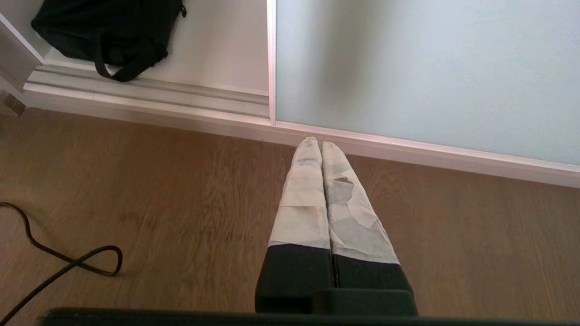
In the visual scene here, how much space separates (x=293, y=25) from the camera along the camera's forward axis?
18.40 inches

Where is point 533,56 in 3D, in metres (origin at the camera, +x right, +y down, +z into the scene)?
(0.391, -0.173, 0.464)

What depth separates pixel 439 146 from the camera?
0.717 m

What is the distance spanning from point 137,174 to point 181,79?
0.882ft

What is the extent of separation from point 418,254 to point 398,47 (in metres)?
0.483

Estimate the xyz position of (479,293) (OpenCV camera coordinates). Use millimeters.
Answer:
(440, 305, 670)

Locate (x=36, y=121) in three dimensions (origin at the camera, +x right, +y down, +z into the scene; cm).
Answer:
(-68.1, -11.2, 76.4)

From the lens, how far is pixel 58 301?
596mm

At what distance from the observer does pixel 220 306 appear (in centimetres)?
61.3

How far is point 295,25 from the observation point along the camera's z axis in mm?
465

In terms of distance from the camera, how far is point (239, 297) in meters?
0.627

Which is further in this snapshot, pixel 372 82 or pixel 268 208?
pixel 268 208

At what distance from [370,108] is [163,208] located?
53.5cm

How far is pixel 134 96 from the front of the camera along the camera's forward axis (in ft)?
2.415

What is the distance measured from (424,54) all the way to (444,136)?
0.888ft

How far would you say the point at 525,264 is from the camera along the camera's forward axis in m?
0.707

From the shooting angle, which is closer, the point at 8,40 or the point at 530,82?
the point at 530,82

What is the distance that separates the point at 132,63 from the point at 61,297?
555 millimetres

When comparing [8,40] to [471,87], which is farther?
[8,40]

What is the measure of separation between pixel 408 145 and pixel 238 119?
42.9 centimetres

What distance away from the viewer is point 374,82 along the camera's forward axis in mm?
558
